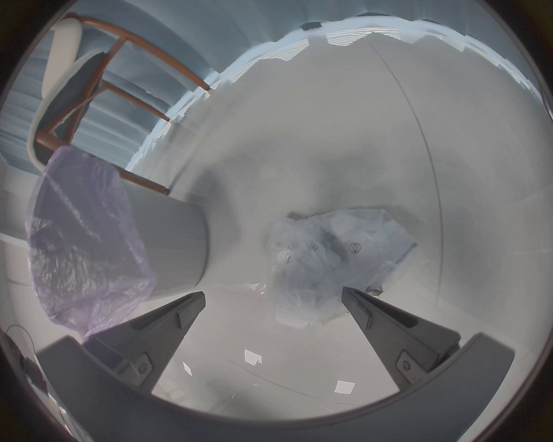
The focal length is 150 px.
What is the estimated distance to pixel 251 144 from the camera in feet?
0.781

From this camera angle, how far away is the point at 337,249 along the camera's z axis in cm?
12.9

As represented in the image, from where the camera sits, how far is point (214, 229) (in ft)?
0.789

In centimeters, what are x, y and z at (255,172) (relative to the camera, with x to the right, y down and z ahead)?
(-3.2, -7.4, 22.0)

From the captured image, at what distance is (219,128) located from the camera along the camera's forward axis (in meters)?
0.304

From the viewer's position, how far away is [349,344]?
12.3 centimetres

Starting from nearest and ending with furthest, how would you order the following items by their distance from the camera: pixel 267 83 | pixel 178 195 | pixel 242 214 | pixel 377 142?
pixel 377 142
pixel 242 214
pixel 267 83
pixel 178 195

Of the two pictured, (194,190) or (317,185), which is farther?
(194,190)

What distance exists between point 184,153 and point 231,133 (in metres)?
0.203

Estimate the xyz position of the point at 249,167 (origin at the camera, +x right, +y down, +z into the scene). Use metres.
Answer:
(-0.042, -0.086, 0.228)

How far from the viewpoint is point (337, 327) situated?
0.439 feet

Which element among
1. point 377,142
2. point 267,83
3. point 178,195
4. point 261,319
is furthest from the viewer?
point 178,195

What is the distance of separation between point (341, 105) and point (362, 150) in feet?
0.285

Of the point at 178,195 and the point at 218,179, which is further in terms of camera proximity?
the point at 178,195

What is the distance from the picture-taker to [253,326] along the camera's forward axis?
0.591ft

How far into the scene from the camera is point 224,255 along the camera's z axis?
0.221 metres

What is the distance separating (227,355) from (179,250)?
197 mm

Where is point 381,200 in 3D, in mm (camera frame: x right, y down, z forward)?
(111, -22, 136)

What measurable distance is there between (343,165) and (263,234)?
0.132m

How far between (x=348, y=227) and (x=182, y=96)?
85.0cm

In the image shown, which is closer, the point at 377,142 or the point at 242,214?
the point at 377,142

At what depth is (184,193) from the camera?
12.49 inches

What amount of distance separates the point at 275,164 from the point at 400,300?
22.4 centimetres
